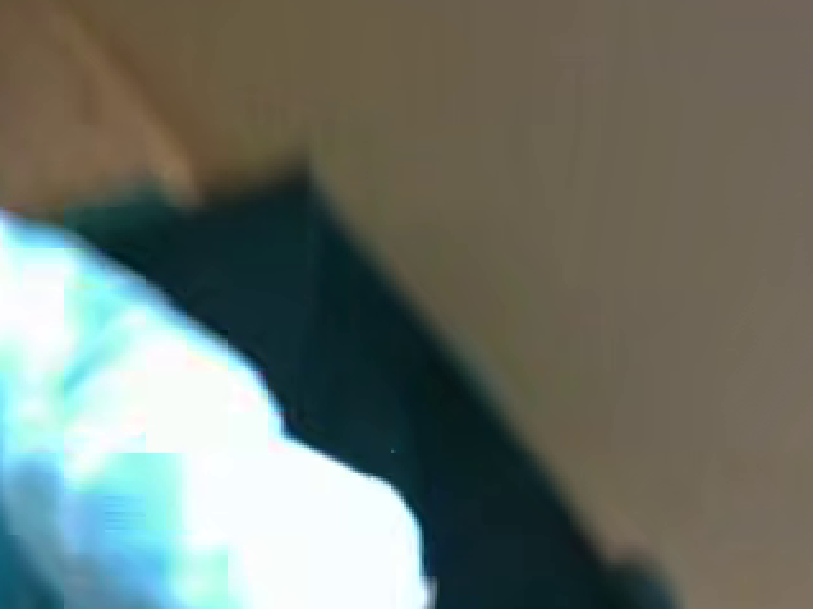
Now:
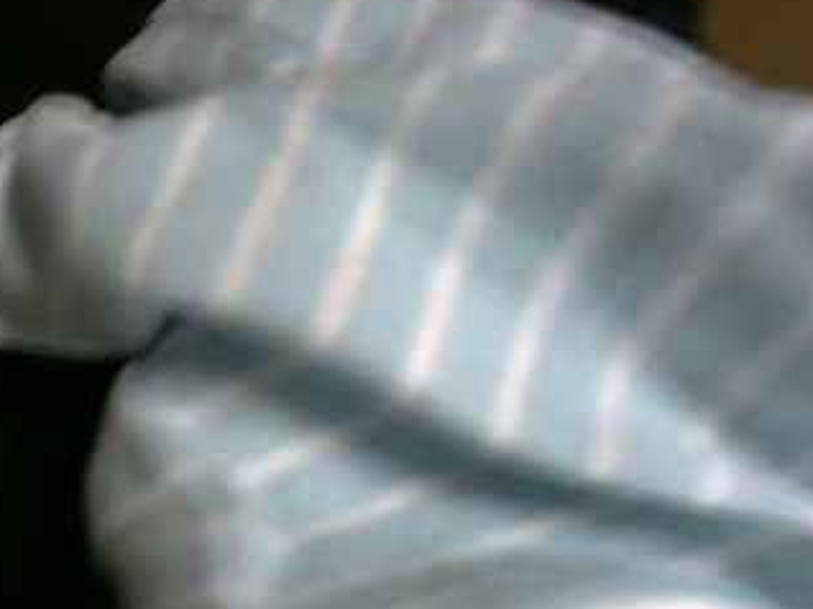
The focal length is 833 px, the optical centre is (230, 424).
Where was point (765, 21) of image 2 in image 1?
[410, 196]
